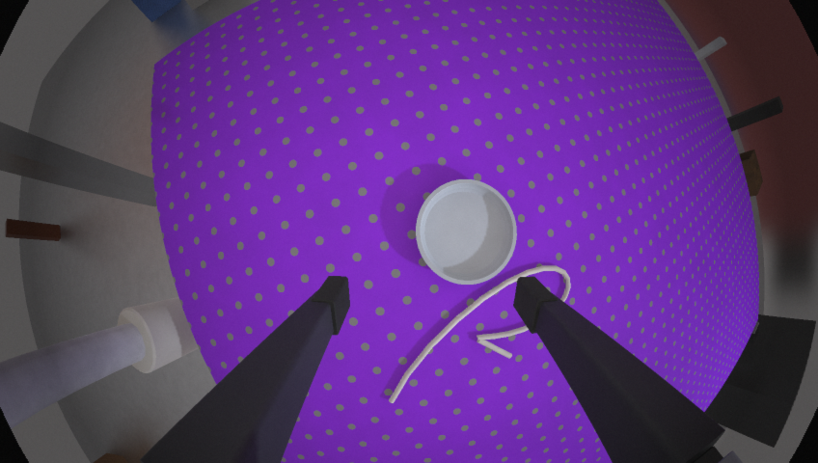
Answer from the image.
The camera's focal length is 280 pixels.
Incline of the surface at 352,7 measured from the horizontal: 0°
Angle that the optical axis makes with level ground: 84°
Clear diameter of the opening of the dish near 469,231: 9 cm
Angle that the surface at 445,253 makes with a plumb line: 90°
